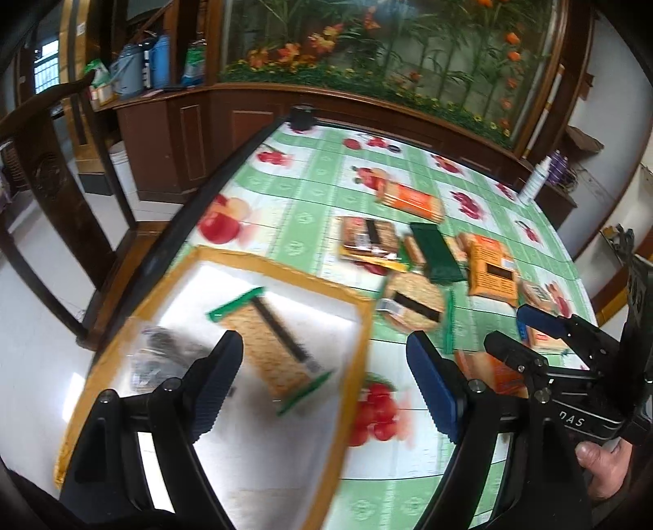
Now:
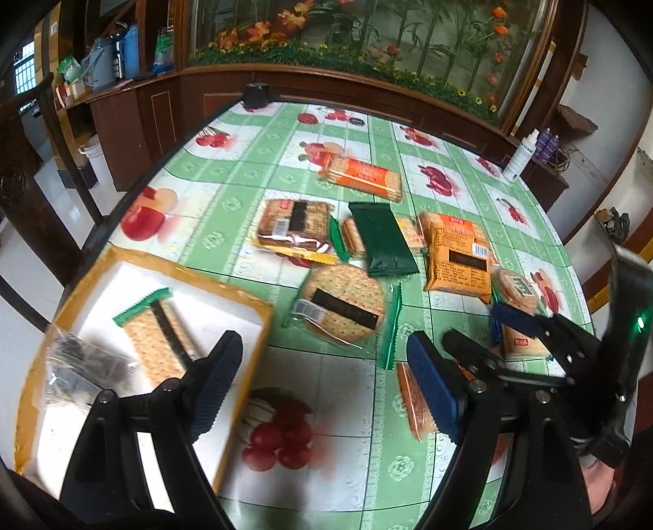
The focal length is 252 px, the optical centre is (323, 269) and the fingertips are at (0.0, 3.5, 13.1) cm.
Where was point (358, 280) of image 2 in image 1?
[423, 285]
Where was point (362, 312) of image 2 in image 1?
[429, 309]
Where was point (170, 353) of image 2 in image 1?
[278, 344]
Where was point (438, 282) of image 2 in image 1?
[479, 289]
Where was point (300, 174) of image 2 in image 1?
[359, 196]
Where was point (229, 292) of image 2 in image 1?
[335, 290]
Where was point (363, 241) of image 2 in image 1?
[423, 255]
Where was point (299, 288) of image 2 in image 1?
[377, 290]
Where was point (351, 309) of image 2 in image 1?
[421, 307]
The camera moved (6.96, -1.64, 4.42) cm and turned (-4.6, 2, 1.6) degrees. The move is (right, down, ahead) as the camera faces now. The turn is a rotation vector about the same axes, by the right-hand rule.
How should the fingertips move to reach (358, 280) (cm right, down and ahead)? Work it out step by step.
Match in image 1: (423, 285)
Lens distortion: too large to triangulate
Estimated depth: about 22.3 cm
Right of the camera = (x - centre x) * depth / focal length = (358 - 323) * 22.3 / 252 = 3.1 cm
Down from the camera = (y - centre y) * depth / focal length = (280 - 269) * 22.3 / 252 = 1.0 cm
From the fingertips = (right, down, depth) - fingertips = (3.1, 1.0, 22.3) - (0.0, 3.5, 13.1) = (3.1, -2.5, 9.2) cm
Between the fingers? no
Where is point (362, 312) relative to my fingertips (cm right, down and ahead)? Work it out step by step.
Match in image 1: (429, 309)
Lens distortion: too large to triangulate
Estimated depth: about 20.5 cm
Right of the camera = (x - centre x) * depth / focal length = (362 - 323) * 20.5 / 252 = 3.2 cm
Down from the camera = (y - centre y) * depth / focal length = (312 - 269) * 20.5 / 252 = 3.5 cm
From the fingertips = (right, down, depth) - fingertips = (3.2, 3.5, 20.5) - (0.0, 3.5, 13.1) = (3.2, 0.0, 7.4) cm
Between the fingers? no
